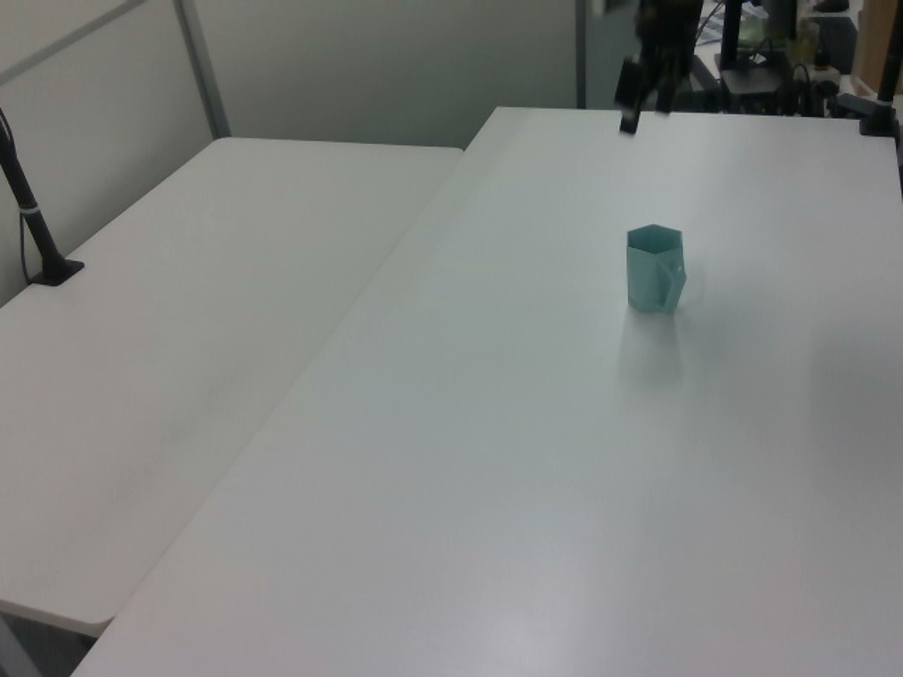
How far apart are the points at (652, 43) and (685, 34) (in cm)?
3.9
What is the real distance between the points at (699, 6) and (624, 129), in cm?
16.7
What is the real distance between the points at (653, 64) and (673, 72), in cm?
6.5
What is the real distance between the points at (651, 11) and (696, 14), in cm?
5.4
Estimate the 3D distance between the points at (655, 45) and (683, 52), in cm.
10.0
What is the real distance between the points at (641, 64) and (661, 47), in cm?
4.3
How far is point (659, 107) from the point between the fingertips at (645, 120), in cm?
4.4
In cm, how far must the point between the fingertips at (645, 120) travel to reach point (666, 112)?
4.4
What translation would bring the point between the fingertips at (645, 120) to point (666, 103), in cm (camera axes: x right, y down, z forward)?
3.2, -2.7, 1.7
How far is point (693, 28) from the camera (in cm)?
104.0
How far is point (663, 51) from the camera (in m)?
1.06
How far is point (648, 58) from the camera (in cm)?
105.5
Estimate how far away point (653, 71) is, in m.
1.07
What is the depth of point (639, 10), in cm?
104.8
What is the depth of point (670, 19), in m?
1.02
